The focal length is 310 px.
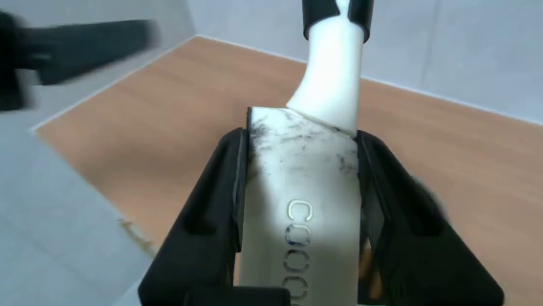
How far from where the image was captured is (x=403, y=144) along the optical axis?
2.002 feet

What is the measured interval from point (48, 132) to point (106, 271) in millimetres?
589

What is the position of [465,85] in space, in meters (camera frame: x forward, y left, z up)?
(0.660, -0.416, 0.145)

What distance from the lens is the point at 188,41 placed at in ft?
3.655

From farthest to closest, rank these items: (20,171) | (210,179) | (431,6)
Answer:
(20,171)
(431,6)
(210,179)

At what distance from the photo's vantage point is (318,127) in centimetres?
12.8

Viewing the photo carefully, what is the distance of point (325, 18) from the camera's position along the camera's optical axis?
0.138 m

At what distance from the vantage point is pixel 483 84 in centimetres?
63.6

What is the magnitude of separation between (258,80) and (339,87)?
757mm

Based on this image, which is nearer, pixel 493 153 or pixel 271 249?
pixel 271 249

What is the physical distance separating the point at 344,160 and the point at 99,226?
118.2 centimetres

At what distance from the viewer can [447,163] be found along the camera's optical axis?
0.561 meters

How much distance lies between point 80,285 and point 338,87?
4.280ft

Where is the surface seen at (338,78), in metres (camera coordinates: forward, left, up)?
(0.132, -0.029, 0.032)

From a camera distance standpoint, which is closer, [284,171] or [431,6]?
[284,171]

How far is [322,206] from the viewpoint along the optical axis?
11.7cm

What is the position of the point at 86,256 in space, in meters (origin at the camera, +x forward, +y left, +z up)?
(1.095, 0.639, -0.358)

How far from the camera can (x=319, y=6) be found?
140mm

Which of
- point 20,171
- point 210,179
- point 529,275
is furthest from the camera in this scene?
point 20,171

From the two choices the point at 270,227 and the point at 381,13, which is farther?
the point at 381,13

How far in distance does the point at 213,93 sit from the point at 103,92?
372 mm

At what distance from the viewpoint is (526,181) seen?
1.676ft

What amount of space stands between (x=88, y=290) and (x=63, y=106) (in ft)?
2.223
